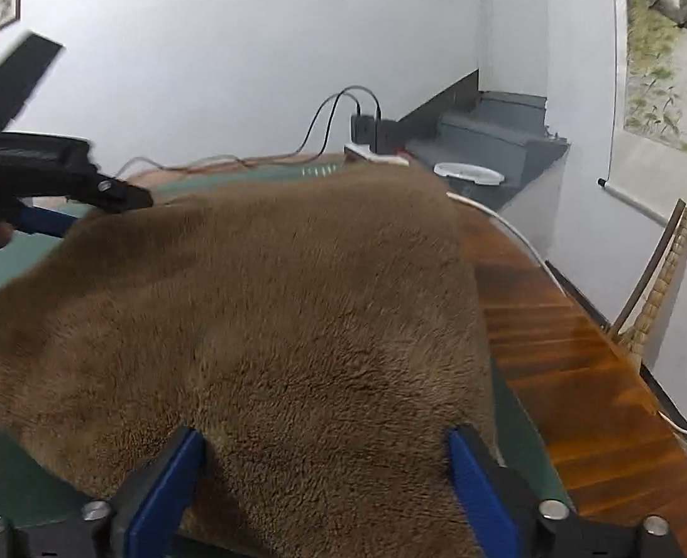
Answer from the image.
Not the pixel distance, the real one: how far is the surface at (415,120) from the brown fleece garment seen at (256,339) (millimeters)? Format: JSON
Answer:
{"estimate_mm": 1937}
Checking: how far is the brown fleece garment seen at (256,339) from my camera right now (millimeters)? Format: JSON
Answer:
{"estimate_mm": 127}
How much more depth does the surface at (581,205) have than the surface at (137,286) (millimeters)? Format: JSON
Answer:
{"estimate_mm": 1131}
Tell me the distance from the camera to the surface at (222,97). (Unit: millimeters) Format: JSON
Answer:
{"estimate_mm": 1722}
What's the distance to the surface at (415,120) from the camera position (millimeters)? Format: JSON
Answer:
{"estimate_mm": 1832}
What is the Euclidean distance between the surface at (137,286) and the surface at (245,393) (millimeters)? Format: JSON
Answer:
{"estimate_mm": 74}
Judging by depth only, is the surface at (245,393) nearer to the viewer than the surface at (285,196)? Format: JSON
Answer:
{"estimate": true}
